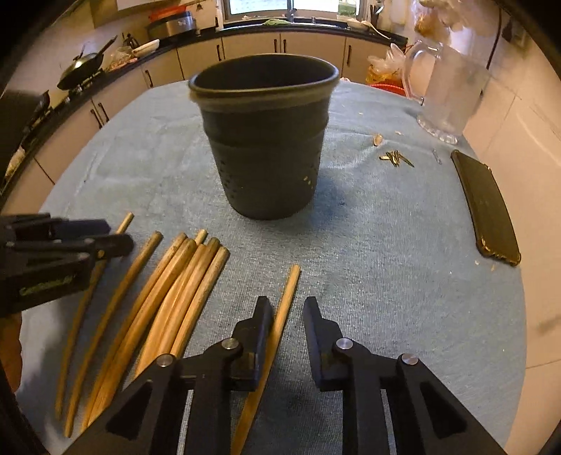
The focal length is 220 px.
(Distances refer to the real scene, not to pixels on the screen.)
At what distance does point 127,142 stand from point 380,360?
0.35 metres

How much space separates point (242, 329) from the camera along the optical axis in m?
0.09

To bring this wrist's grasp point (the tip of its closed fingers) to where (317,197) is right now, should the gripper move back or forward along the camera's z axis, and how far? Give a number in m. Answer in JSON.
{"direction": "forward", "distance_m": 0.030}

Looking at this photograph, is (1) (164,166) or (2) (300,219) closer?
(2) (300,219)

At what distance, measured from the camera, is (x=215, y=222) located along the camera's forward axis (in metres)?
0.15

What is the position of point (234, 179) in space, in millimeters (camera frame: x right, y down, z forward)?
(-28, -38, 116)

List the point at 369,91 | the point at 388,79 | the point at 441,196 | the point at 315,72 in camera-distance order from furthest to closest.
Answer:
1. the point at 388,79
2. the point at 369,91
3. the point at 441,196
4. the point at 315,72

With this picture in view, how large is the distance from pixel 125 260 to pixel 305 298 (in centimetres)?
13.9

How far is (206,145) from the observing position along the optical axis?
19.5 cm

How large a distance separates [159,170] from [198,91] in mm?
140

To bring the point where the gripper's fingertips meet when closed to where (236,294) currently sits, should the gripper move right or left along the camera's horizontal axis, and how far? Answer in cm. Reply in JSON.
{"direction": "left", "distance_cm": 3.0}

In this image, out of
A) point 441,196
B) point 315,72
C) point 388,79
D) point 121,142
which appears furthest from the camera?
point 388,79

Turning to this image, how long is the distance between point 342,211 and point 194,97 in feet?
0.40

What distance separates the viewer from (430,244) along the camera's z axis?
139 mm

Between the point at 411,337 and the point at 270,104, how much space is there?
146mm

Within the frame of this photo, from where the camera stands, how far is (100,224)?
13.6 cm

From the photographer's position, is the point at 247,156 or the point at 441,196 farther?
the point at 441,196

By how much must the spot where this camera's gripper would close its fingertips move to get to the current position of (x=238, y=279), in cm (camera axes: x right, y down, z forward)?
(-2.9, -1.6, 0.0)

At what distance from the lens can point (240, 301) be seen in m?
0.12

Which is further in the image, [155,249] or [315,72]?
[155,249]

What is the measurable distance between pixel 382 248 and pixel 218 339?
0.397ft

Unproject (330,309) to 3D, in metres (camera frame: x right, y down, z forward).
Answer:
(0.027, 0.037, 0.120)

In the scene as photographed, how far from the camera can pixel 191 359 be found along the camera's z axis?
0.07 metres

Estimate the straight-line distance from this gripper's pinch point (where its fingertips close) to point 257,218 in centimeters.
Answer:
6.1

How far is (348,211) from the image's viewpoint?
15.3cm

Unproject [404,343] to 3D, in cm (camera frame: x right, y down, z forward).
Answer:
(7.4, 6.0, 10.8)

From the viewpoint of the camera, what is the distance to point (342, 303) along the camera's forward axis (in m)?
0.12
